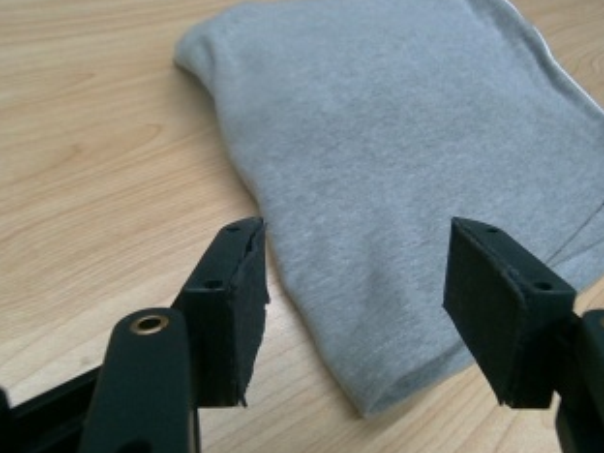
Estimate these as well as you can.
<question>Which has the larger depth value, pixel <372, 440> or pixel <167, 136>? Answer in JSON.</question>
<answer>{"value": "pixel <167, 136>"}</answer>
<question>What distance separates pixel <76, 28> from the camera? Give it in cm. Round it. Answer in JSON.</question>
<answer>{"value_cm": 29}</answer>
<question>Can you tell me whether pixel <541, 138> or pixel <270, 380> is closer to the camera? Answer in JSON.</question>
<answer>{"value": "pixel <270, 380>"}</answer>
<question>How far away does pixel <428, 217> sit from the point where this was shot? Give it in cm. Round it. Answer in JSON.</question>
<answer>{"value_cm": 20}</answer>
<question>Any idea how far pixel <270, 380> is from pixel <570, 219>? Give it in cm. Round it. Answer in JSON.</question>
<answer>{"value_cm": 17}</answer>
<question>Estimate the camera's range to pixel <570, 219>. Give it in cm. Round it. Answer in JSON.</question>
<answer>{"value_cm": 21}</answer>
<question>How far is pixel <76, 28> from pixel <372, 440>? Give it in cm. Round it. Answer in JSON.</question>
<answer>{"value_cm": 31}</answer>
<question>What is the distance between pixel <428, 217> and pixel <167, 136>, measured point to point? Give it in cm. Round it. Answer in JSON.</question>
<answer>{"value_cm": 15}</answer>
